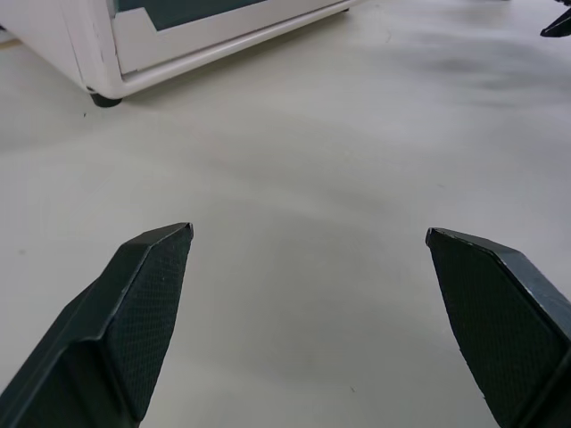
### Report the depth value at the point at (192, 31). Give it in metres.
Close to 0.233 m.

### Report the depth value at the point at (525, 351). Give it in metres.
Looks like 0.063 m.

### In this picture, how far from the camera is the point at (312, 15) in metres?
Close to 0.326 m.

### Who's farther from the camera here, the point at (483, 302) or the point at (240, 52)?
It would be the point at (240, 52).

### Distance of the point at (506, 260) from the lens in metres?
Looks like 0.072 m.

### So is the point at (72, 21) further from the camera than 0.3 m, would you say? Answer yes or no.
No

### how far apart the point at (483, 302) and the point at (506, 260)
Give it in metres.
I'd say 0.010 m.

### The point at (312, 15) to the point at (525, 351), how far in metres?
Estimated: 0.338 m.

